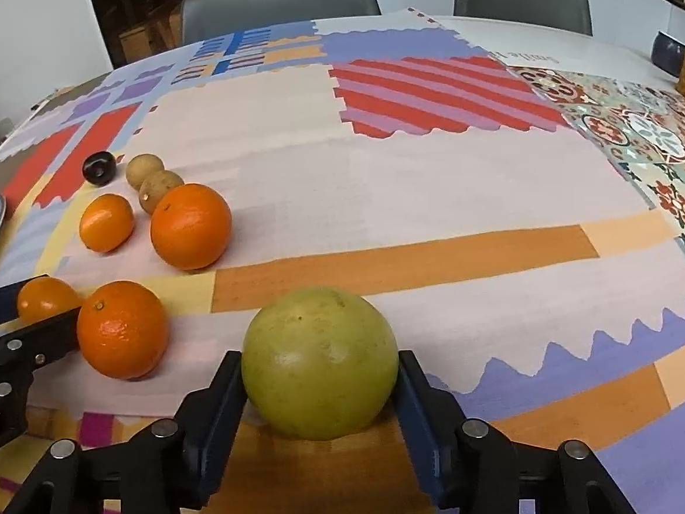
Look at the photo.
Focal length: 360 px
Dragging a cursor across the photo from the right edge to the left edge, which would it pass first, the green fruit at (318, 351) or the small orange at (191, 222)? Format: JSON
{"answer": "the green fruit"}
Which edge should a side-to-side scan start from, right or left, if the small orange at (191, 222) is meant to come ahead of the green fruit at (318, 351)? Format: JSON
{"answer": "left"}
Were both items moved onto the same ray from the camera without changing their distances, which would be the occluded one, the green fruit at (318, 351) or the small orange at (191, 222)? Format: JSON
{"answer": "the small orange"}
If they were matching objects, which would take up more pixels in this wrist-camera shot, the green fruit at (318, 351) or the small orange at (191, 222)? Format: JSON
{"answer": "the green fruit"}
